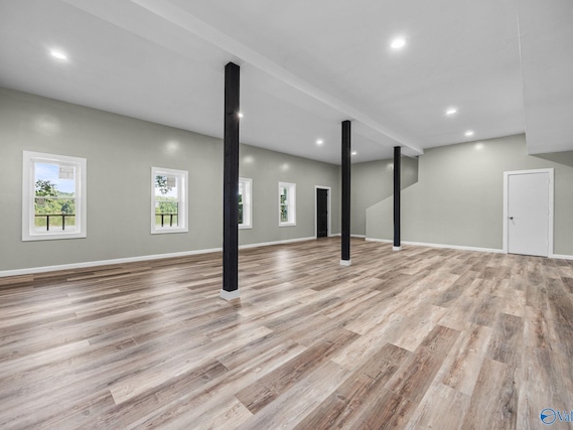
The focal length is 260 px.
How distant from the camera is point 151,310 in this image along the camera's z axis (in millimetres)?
2832

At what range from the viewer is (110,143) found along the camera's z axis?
206 inches

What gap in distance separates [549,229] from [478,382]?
7.01 metres

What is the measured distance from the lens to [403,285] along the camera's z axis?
3912 millimetres

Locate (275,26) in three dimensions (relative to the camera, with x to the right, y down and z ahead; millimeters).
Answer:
(-125, -2065, 2825)

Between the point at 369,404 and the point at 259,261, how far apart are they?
4.38 meters

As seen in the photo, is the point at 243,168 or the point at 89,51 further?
the point at 243,168

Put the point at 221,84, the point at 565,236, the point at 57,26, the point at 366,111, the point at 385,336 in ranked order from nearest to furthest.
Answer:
the point at 385,336, the point at 57,26, the point at 221,84, the point at 366,111, the point at 565,236

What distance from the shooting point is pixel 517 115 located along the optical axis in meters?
5.45

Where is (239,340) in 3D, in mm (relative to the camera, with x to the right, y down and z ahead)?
(-410, 1084, 2203)

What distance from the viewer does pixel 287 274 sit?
453 cm

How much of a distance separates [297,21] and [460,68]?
8.37 ft

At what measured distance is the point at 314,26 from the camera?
2850 mm

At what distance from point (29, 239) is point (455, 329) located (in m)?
6.37

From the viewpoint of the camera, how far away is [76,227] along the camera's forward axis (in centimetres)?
490

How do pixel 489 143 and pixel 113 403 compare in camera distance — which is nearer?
pixel 113 403

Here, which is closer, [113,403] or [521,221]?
[113,403]

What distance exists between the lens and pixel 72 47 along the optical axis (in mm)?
3132

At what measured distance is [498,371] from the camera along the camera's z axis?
1.85 meters

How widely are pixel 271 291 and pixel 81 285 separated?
2.83 m

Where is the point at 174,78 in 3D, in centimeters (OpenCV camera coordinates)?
(-172, -210, 390)

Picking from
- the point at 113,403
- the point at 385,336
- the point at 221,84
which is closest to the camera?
the point at 113,403

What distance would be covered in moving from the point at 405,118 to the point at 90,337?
21.1ft
